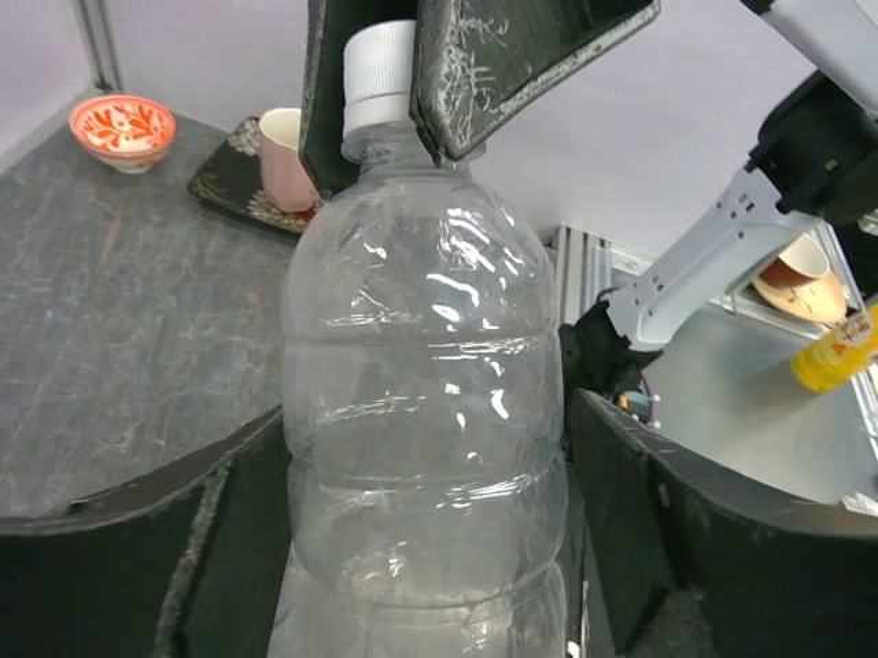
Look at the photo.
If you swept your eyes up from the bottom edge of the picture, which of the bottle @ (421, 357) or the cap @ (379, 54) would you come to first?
the bottle
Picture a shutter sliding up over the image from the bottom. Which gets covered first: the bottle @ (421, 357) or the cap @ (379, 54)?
the bottle
